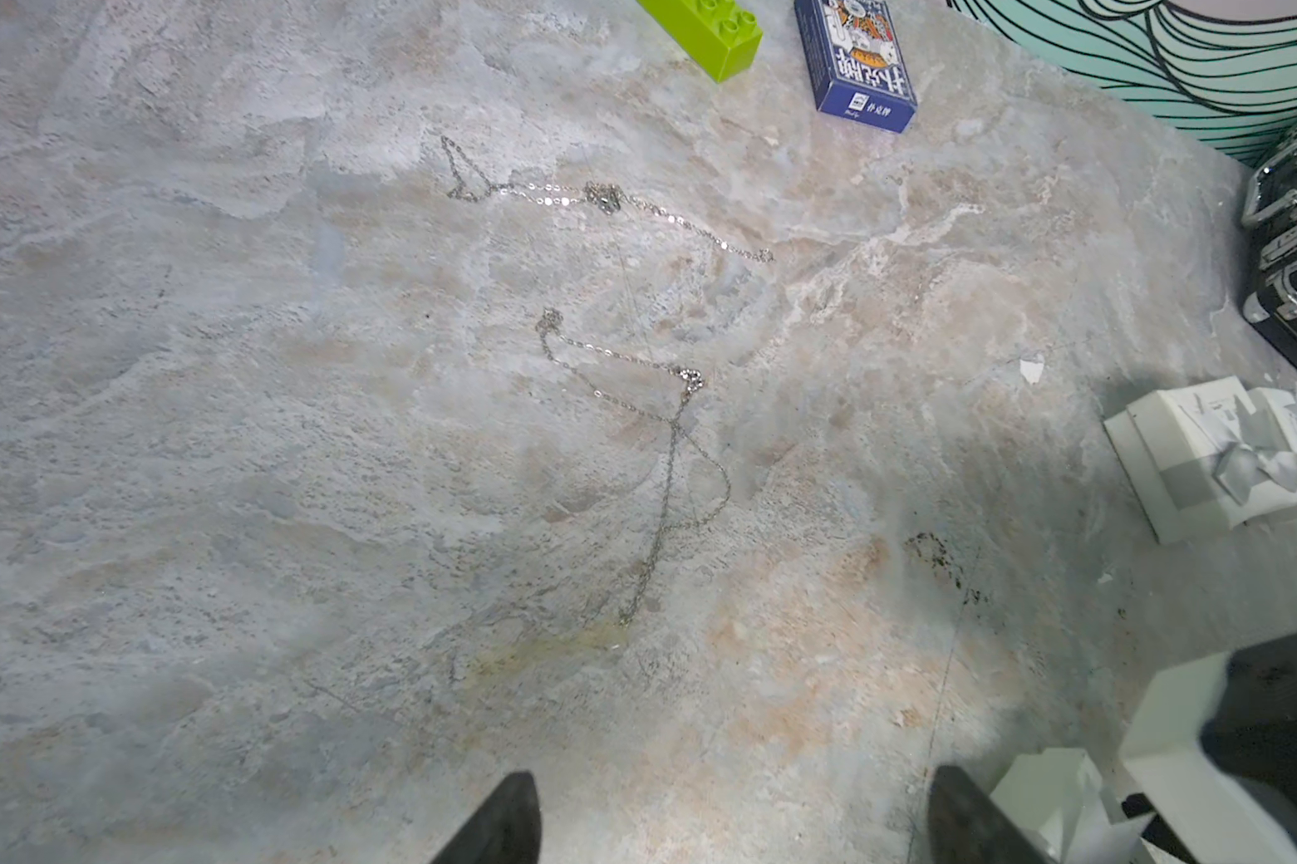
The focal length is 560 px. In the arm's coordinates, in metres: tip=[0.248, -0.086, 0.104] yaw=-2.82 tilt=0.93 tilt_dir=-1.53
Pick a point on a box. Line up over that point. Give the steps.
Box: pixel (862, 87)
Spot straight below the gripper: (626, 759)
Offset right in the image ≈ 0.107 m
Offset up in the image ≈ 0.326 m
Image right, in the arm's axes = (cos(yaw), sin(yaw)) = (cos(-2.82), sin(-2.82)) = (-0.949, -0.316)
Image up, in the arm's axes = (-sin(yaw), cos(yaw)) = (0.316, -0.949)
Move = offset right × image right + offset up × image up = 0.107 × (-0.949, -0.316) + 0.326 × (0.316, -0.949) = (0.001, -0.343) m
Target = tip + move = (0.248, -0.086) + (0.001, -0.343) = (0.249, -0.429) m
Length of the move = √(0.001² + (-0.343)²) = 0.343 m
Lined up to begin with (within 0.02 m)? 0.343 ≥ 0.02, so no
